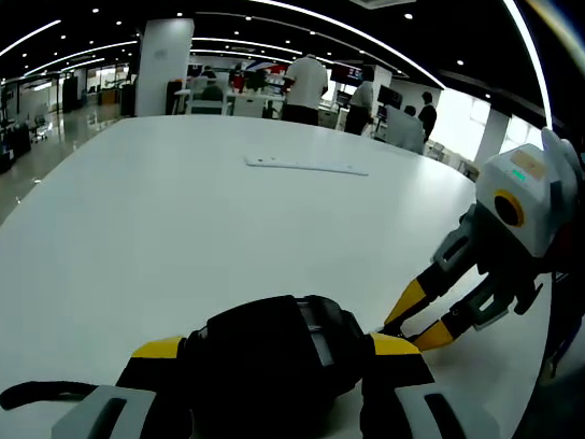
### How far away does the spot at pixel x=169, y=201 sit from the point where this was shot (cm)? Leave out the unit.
26.4

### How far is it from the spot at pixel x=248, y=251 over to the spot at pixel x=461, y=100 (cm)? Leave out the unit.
664.0

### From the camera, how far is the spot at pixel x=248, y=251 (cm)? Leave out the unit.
22.4

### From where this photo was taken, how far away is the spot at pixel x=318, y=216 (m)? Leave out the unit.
0.309

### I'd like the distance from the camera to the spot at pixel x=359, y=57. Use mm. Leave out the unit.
5114

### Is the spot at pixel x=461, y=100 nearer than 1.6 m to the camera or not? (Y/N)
N.

